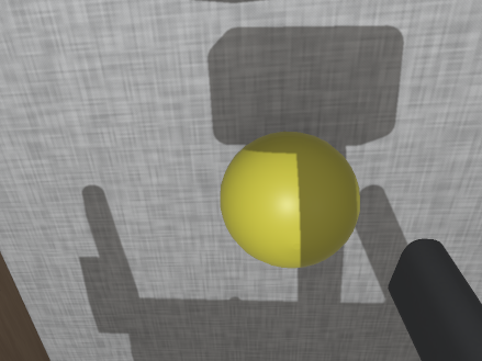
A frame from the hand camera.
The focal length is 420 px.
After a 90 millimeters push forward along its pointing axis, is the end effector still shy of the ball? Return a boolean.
false
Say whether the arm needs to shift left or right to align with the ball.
right
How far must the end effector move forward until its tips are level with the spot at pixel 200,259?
86 millimeters
